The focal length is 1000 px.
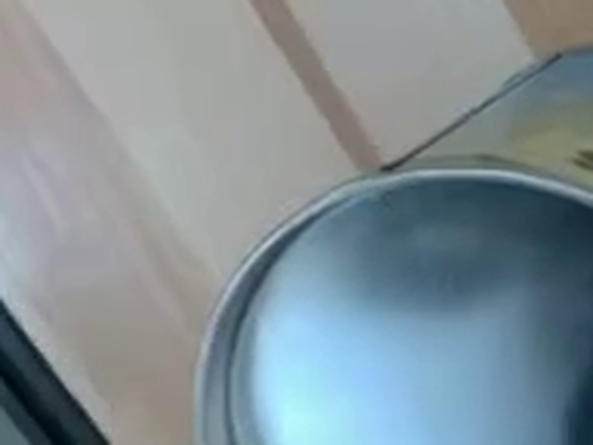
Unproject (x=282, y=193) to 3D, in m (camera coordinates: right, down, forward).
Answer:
(-0.002, -0.006, 0.229)

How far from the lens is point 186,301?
9.95 inches

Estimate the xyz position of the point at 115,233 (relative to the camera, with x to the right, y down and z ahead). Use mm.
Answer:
(-41, 3, 254)

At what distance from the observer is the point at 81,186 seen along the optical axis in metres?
0.25

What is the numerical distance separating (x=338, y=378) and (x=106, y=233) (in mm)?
145

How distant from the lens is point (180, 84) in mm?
231

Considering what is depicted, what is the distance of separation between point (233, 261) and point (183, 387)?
0.139 ft

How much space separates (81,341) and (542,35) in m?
0.15

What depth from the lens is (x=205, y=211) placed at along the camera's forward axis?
0.787 ft

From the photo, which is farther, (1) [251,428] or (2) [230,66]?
(2) [230,66]

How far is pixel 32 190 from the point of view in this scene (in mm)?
261

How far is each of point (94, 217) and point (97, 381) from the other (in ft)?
0.16

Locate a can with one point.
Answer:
(455, 363)

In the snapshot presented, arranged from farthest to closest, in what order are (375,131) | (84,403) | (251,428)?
1. (84,403)
2. (375,131)
3. (251,428)

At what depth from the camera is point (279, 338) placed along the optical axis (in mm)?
122

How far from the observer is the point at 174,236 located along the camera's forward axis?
0.809ft

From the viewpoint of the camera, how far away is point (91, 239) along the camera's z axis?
0.848 ft

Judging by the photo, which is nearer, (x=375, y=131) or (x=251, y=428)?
(x=251, y=428)
